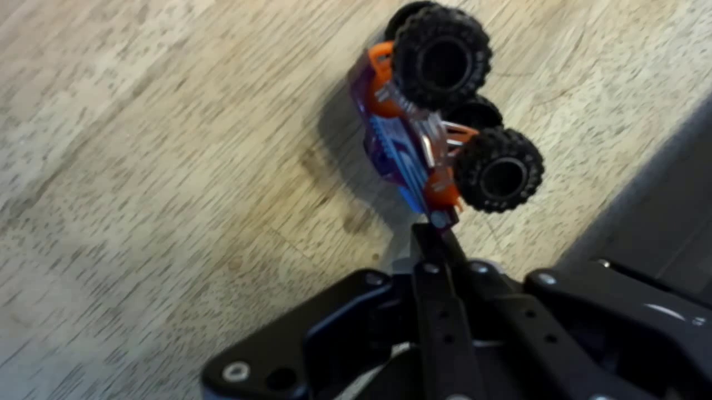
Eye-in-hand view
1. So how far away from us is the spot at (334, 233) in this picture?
16 centimeters
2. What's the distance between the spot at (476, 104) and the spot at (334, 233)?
7 centimeters
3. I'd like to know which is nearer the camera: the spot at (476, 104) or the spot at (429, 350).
the spot at (429, 350)
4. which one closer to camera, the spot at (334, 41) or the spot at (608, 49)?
the spot at (334, 41)
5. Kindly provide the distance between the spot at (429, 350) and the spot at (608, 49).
18 centimeters
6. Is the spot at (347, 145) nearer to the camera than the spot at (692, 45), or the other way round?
the spot at (347, 145)
